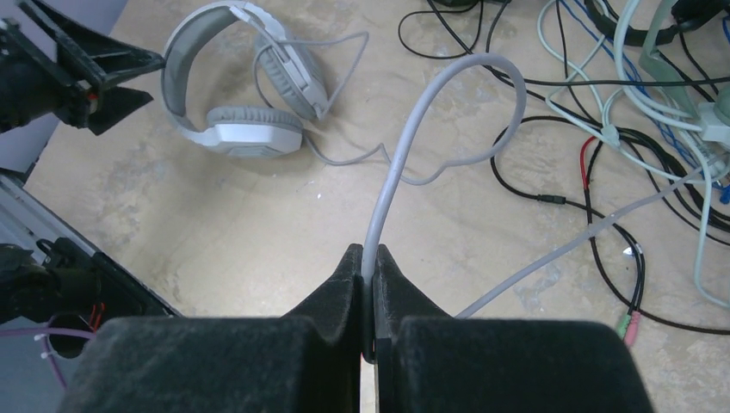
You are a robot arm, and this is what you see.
(1) What's the depth of the spot at (x=702, y=174) in this frame? [inches] Number only.
Solution: 14.6
(2) What's the depth of the spot at (x=121, y=127) in this frame? [inches] Number only.
Solution: 22.8
(3) What's the depth of the spot at (x=28, y=228) in this frame? [inches] Number only.
Solution: 23.3
(4) What's the depth of the spot at (x=574, y=251) in this frame? [inches] Number only.
Solution: 15.5
(5) What's the depth of the spot at (x=308, y=108) in this frame? [inches] Number only.
Solution: 17.9
(6) What's the depth of the spot at (x=338, y=93) in this frame? [inches] Number only.
Solution: 19.3
(7) How much distance separates the camera from the spot at (x=602, y=142)? [inches] Number only.
Solution: 15.6
